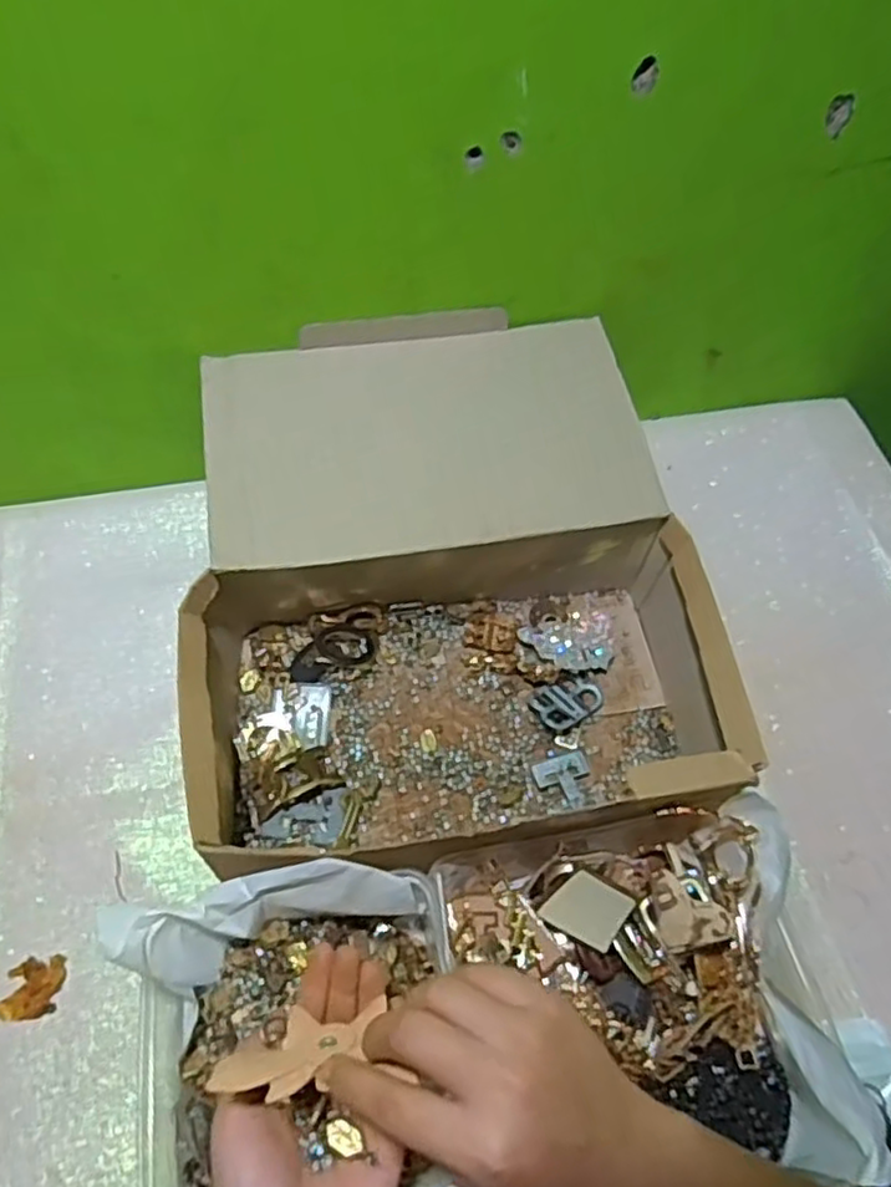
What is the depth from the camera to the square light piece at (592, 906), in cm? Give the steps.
Edges: (554, 892), (620, 931)
Physical span across the view: about 4.4 cm
Apparent span = sqrt((620 - 554)^2 + (931 - 892)^2) = 77 px
Focal length: about 790 px
Depth = focal length * physical span / apparent span = 790 * 4.4 / 77 = 45.1 cm
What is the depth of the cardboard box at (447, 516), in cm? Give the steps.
Edges: (177, 696), (750, 699)
Physical span across the view: about 41.4 cm
Apparent span = sqrt((750 - 177)^2 + (699 - 696)^2) = 573 px
Depth = focal length * physical span / apparent span = 790 * 41.4 / 573 = 57.1 cm
